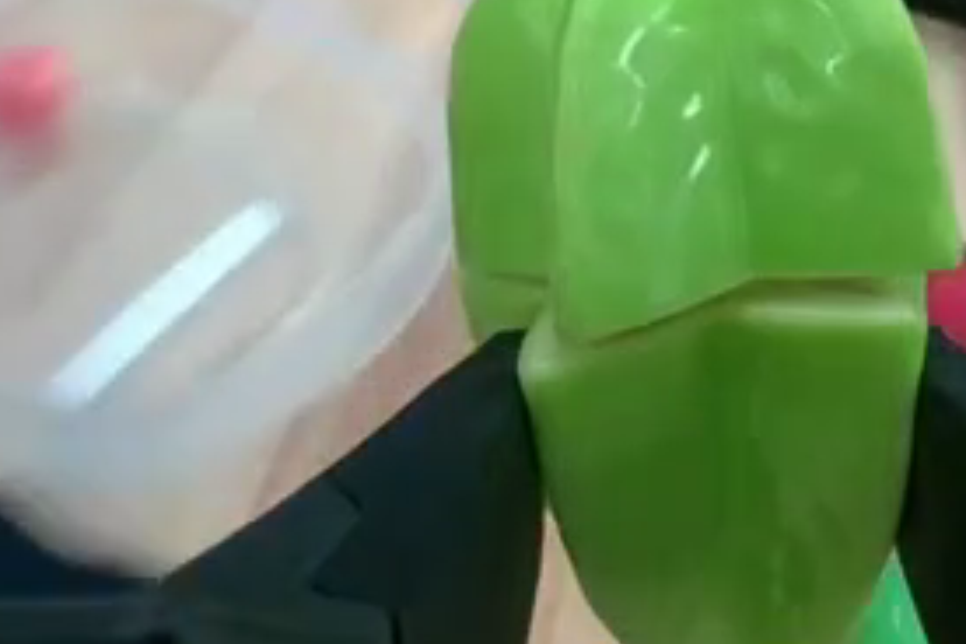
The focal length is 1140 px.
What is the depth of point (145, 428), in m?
0.284
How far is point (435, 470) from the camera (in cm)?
7.5
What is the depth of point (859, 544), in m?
0.098
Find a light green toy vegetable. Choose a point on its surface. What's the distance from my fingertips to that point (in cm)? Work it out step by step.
Where the fingertips would meet: pixel (706, 382), depth ≈ 11.0 cm
Light green toy vegetable: pixel (698, 148), depth ≈ 9.3 cm
Ahead = object depth - fingertip depth = 9.3 - 11.0 = -1.7 cm
Right of the fingertips ≈ -0.2 cm
Down from the fingertips ≈ -2.2 cm
Distance = √(ahead² + right² + down²) = √((-1.7)² + (-0.2)² + (-2.2)²) = 2.8 cm
